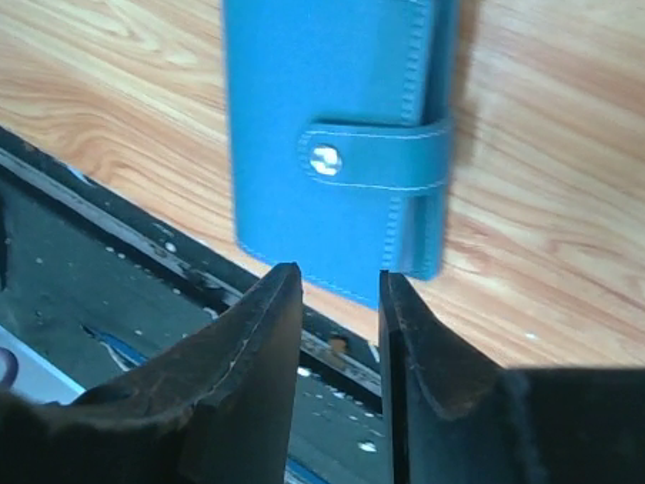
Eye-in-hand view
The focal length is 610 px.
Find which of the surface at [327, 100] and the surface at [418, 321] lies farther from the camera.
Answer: surface at [327, 100]
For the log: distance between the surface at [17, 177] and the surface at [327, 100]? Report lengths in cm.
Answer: 23.9
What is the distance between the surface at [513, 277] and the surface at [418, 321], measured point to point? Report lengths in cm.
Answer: 10.0
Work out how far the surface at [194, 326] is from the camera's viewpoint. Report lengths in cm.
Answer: 30.6
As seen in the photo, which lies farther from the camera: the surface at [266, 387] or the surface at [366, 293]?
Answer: surface at [366, 293]
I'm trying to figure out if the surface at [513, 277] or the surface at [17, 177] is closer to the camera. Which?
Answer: surface at [513, 277]
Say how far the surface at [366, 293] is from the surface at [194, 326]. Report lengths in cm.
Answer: 12.5
